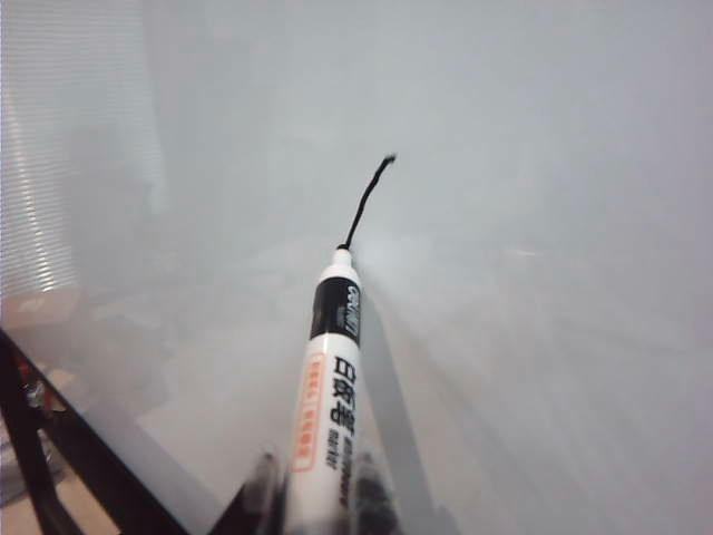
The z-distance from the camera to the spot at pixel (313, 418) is 10.1 cm.
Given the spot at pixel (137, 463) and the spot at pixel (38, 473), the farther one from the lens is the spot at pixel (38, 473).
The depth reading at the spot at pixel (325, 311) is 13.4 cm.
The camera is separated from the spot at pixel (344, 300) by 13.9 cm.
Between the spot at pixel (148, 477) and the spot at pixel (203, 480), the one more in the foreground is the spot at pixel (203, 480).
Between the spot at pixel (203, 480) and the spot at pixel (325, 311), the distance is 28.6 cm.
